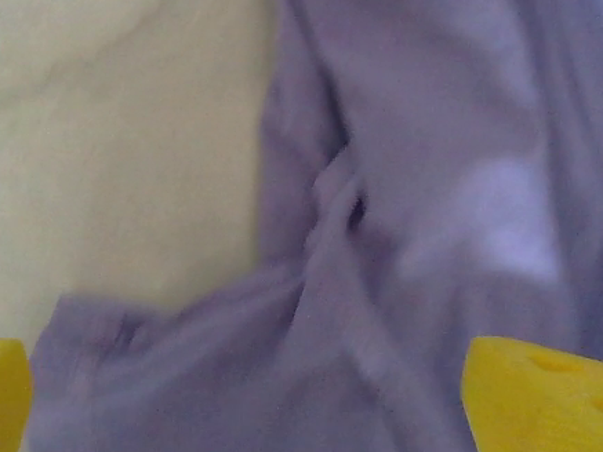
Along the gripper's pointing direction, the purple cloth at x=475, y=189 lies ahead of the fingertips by 8.2 cm.
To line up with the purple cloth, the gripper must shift right.
